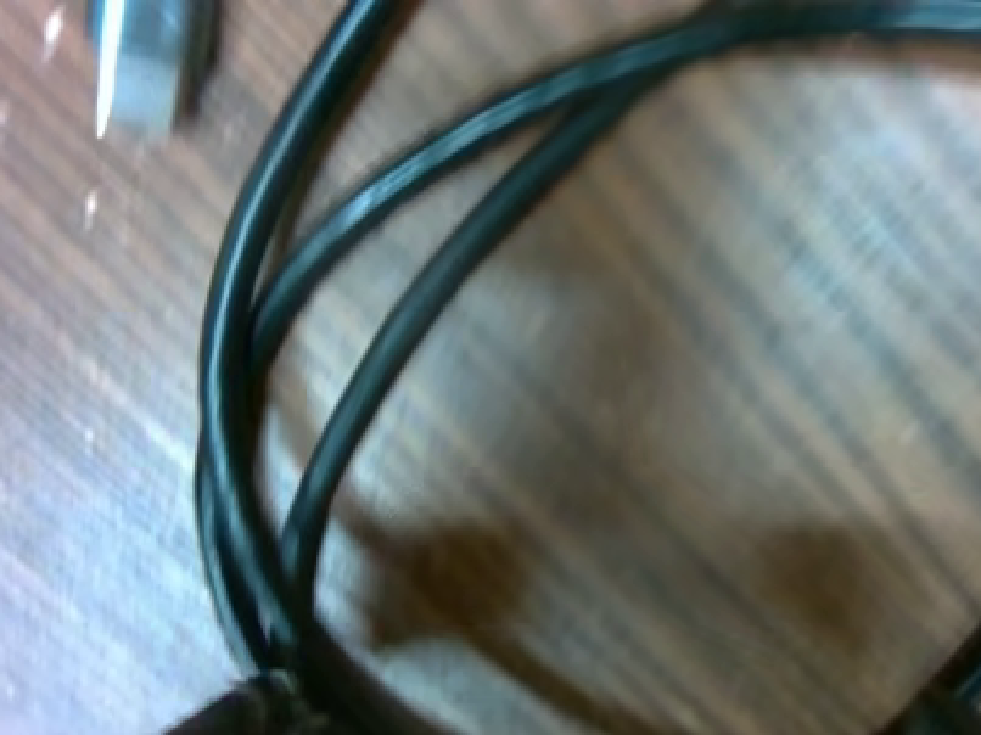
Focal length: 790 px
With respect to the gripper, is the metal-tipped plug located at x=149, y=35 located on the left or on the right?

Left

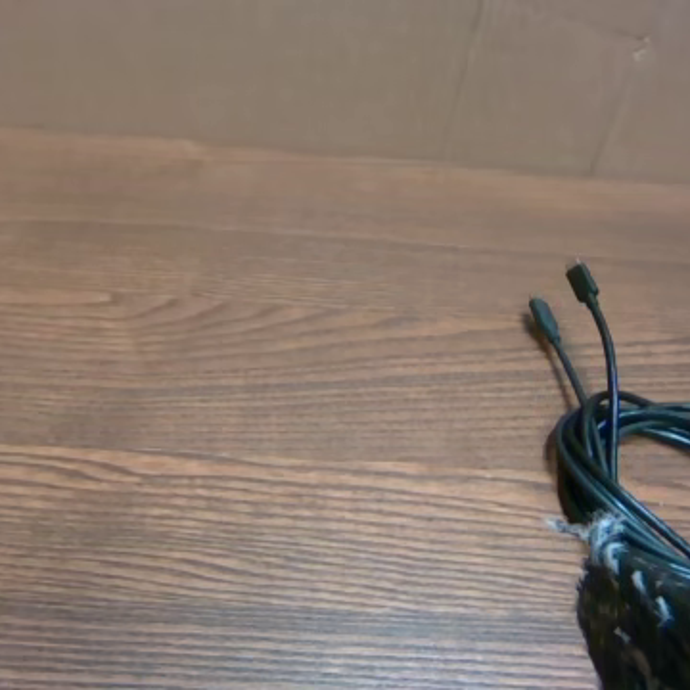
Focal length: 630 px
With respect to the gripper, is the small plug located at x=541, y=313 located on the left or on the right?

Right

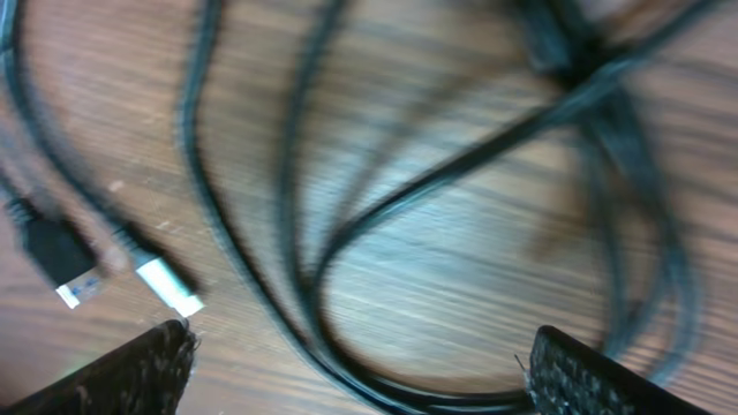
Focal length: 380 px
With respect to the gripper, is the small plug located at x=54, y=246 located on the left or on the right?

Left

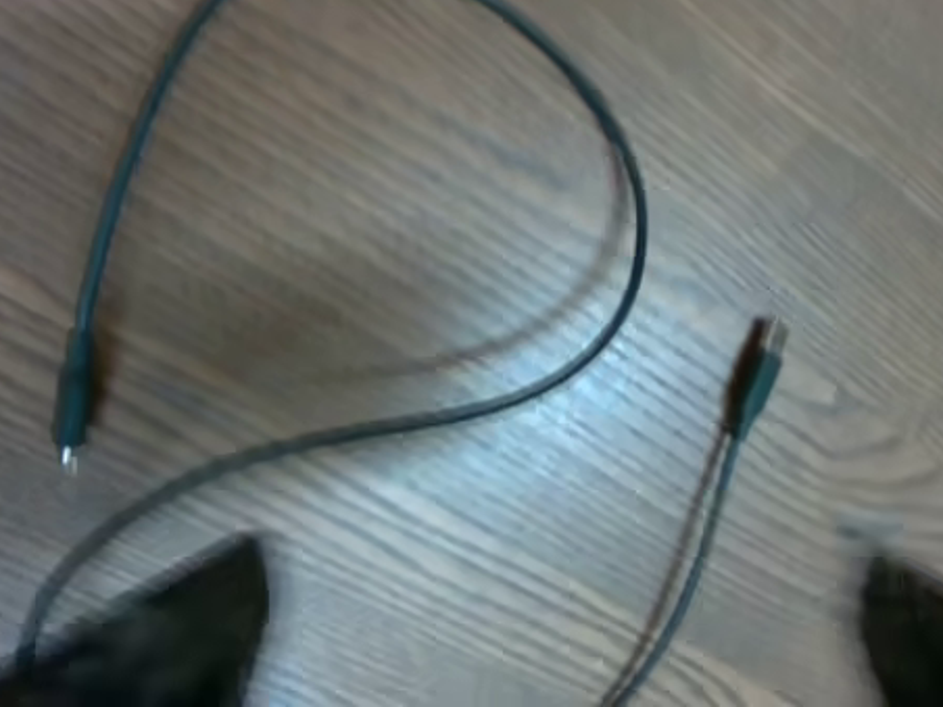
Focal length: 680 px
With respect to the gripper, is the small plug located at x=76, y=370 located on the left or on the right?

Left

